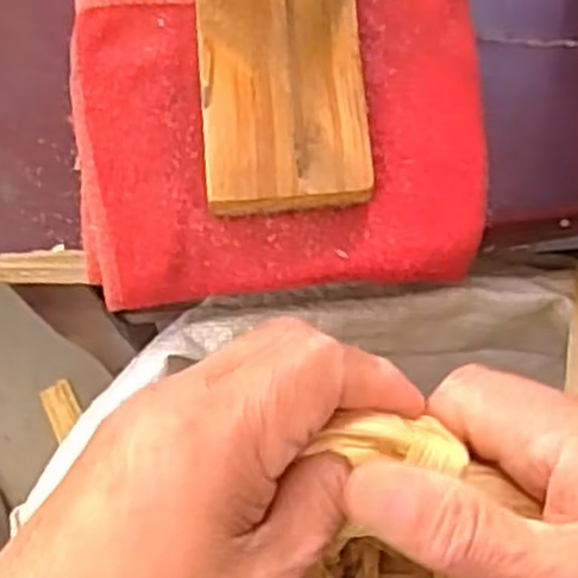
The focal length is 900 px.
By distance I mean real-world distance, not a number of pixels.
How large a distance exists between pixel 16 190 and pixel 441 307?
173 millimetres

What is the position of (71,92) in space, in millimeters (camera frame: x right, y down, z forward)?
(-84, -76, 353)

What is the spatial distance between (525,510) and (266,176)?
147mm

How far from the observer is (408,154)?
34.7 centimetres

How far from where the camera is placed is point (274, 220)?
33.9 centimetres

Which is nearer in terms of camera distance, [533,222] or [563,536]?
[563,536]

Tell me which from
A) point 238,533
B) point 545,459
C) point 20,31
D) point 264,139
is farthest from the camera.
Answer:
point 20,31

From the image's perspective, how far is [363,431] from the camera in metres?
0.248

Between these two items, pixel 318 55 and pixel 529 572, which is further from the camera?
pixel 318 55

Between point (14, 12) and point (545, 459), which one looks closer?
point (545, 459)

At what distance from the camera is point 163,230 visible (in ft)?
1.109

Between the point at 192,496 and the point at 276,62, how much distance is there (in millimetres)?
187

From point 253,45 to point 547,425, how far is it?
18.2 cm

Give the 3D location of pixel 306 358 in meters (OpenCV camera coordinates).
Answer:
(0.004, 0.018, 0.234)

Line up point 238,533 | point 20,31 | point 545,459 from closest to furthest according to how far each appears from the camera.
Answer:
1. point 238,533
2. point 545,459
3. point 20,31

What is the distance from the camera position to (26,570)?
0.709 feet

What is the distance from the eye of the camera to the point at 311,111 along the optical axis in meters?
0.335

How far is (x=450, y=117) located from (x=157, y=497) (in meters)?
0.202

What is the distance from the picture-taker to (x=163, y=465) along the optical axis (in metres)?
0.213

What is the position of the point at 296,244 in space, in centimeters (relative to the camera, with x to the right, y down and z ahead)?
(0.3, -1.6, 33.6)

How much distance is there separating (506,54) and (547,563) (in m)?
0.218

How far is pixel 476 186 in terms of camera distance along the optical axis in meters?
0.341

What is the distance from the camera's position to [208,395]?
0.742ft
